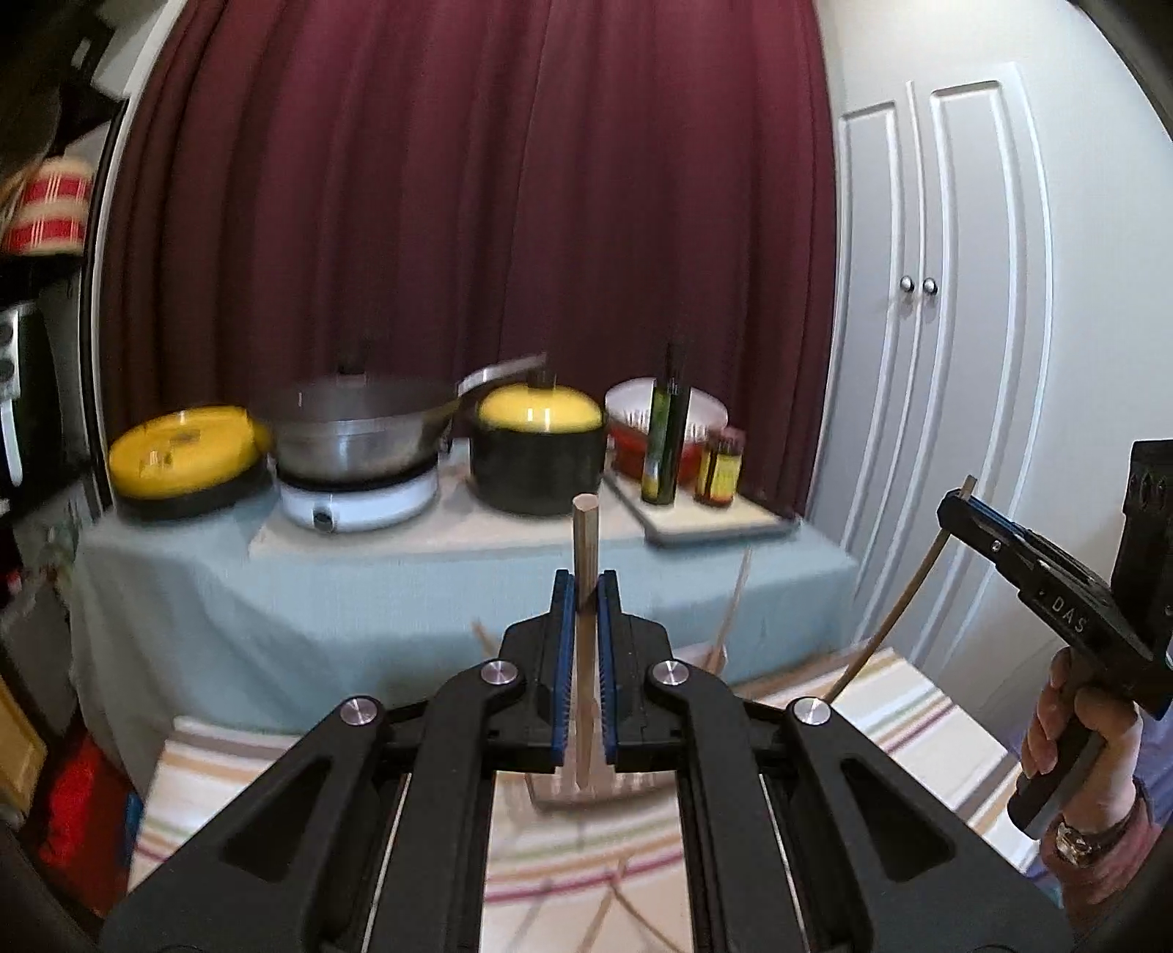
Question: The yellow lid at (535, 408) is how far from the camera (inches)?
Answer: Somewhere near 24.4 inches.

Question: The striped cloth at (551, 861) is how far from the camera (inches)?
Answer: Somewhere near 11.2 inches.

